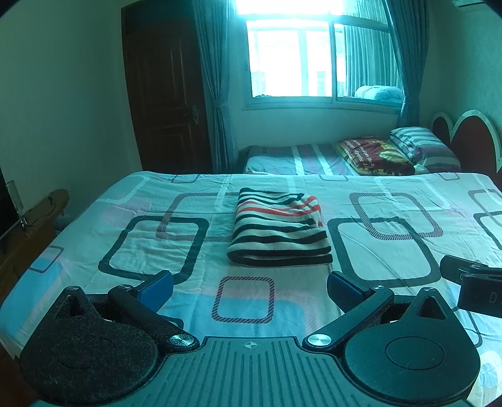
I need the width of the striped sweater. In meters, please.
Probably around 0.203m.
How far does the camera sit from the striped sweater (meters)?
Roughly 0.499m from the viewpoint.
From the camera's point of view, is the bed sheet at (x=391, y=228) or the striped pillow at (x=426, y=151) farther away?
The striped pillow is the farther one.
